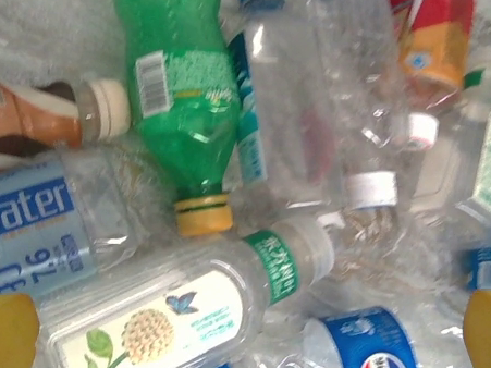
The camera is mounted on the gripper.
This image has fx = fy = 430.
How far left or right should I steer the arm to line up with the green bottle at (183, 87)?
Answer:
Something like 3 centimetres left.
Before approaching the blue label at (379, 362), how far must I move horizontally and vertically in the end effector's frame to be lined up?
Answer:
It's 7 centimetres right and 12 centimetres down in the gripper's frame.
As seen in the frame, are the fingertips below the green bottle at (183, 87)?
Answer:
Yes.
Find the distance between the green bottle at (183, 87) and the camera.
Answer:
The depth is 21 centimetres.
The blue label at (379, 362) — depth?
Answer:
I'd estimate 21 centimetres.
